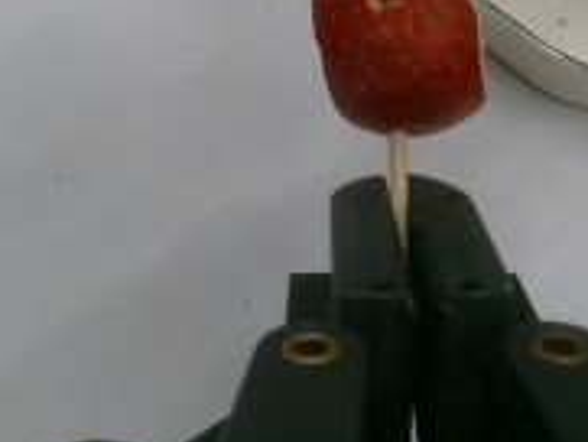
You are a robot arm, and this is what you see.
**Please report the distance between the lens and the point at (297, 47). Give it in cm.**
18.2

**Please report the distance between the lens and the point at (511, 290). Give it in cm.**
7.7

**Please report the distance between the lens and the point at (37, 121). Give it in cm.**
16.5

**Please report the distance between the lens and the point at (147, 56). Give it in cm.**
17.8

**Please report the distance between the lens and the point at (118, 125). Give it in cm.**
16.6

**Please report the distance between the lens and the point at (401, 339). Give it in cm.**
7.9

